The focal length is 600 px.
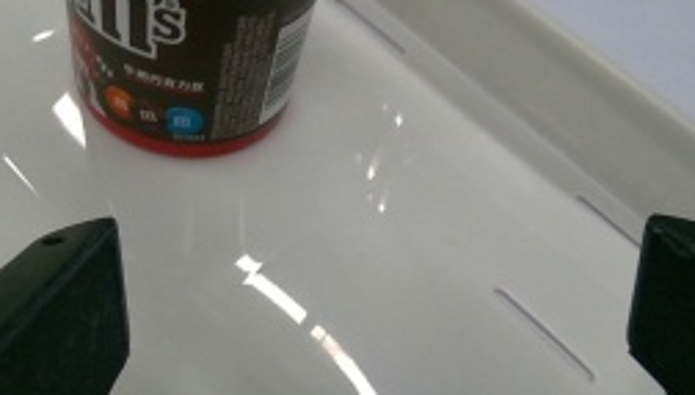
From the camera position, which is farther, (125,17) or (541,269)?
(541,269)

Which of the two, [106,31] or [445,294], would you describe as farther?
[445,294]

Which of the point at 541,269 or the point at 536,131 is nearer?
the point at 541,269

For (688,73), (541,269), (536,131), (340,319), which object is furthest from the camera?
(688,73)

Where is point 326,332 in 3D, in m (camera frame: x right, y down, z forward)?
(-0.006, 0.036, 0.158)

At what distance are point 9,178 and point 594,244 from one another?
6.99 inches

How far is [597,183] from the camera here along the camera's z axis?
21.1 cm

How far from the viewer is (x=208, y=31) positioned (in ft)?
0.449

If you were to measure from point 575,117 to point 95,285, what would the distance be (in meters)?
0.174

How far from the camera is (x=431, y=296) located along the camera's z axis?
0.173 m

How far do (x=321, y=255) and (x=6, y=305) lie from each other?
0.110 metres

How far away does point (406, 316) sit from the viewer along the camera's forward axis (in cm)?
16.7

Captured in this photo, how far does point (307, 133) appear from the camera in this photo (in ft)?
0.636

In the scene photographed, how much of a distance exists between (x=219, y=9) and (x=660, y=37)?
24.3 centimetres

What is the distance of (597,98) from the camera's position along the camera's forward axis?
0.199 meters

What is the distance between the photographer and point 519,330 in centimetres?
17.4

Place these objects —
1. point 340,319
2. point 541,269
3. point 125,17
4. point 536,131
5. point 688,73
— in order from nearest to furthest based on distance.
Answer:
point 125,17, point 340,319, point 541,269, point 536,131, point 688,73

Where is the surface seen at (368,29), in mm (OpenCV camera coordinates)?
(8, -64, 230)

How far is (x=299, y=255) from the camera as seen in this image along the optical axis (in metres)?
0.169

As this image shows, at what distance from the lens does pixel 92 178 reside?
16.4cm

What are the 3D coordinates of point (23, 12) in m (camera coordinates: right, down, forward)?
(-0.105, -0.060, 0.190)

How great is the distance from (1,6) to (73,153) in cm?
6.4

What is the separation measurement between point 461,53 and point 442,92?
0.016m
